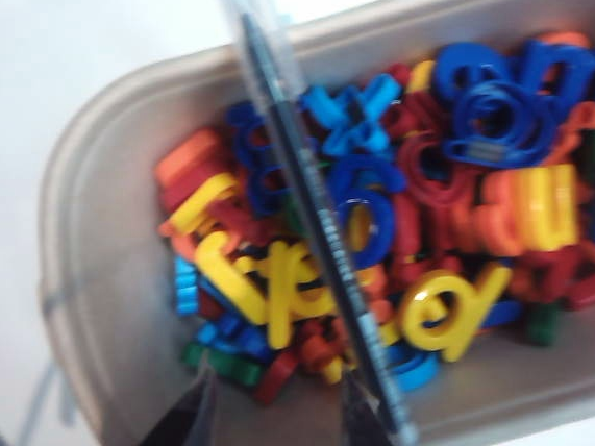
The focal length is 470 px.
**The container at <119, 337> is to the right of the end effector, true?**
no

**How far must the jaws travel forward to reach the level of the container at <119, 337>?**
That'd be 2.9 cm.

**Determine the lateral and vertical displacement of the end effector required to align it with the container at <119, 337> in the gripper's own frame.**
Go 4.8 cm left and 2.1 cm down.

